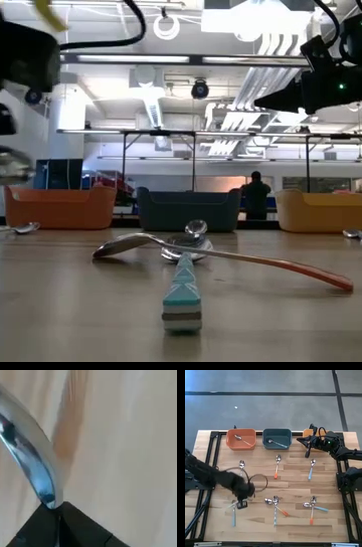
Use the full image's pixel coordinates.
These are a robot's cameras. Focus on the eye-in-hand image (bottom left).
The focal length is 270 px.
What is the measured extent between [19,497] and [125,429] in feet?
0.25

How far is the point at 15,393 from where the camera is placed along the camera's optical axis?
0.476 ft

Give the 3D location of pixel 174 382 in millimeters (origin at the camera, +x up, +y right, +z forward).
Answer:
(46, 50, 181)

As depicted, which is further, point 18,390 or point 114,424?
point 114,424

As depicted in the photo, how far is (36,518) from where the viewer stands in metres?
0.09

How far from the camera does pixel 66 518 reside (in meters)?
0.09

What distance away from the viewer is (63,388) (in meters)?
0.15

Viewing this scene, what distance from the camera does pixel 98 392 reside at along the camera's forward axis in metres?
0.16

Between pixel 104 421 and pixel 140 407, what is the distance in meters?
0.03

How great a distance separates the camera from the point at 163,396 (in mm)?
180

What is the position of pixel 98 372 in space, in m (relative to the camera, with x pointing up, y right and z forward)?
(0.049, 0.005, 0.161)

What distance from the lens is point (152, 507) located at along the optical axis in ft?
0.63

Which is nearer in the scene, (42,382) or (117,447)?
(42,382)

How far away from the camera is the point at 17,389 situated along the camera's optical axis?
5.71 inches

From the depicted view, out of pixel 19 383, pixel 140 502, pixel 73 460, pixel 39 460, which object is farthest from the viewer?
pixel 140 502

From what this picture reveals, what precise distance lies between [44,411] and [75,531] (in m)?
0.09

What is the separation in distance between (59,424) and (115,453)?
0.133 feet

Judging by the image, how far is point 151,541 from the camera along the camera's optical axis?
7.81 inches

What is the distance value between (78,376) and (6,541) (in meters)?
0.11

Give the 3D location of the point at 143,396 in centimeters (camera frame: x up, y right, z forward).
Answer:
(3.7, 3.1, 17.5)

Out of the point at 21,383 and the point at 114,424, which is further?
the point at 114,424

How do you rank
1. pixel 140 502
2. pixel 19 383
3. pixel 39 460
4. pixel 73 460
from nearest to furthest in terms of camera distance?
pixel 39 460, pixel 19 383, pixel 73 460, pixel 140 502

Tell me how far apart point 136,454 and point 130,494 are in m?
0.03
